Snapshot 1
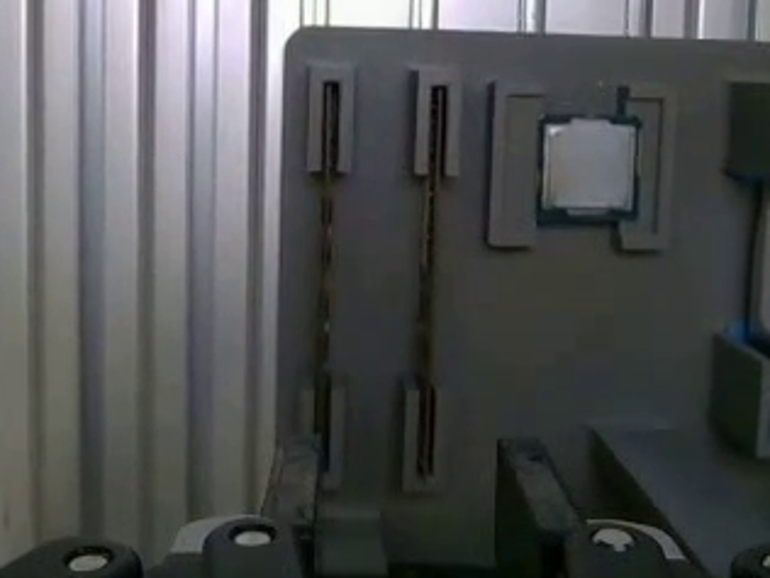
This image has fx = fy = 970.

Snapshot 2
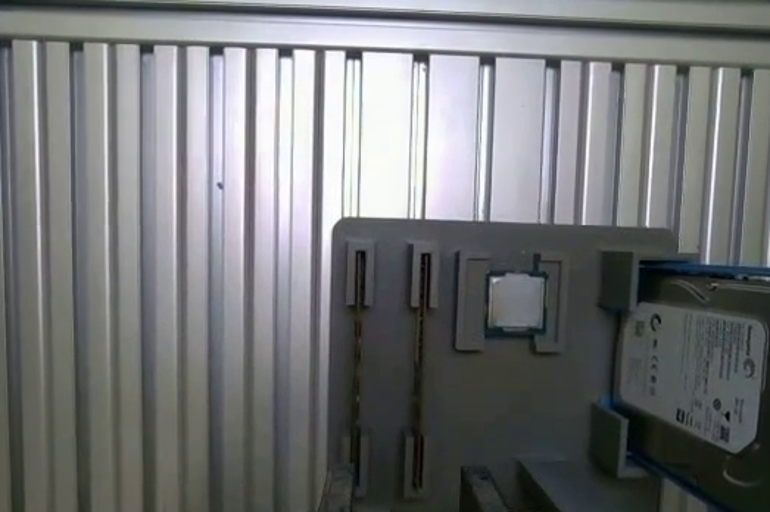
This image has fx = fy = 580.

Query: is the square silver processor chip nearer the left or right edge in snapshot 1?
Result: right
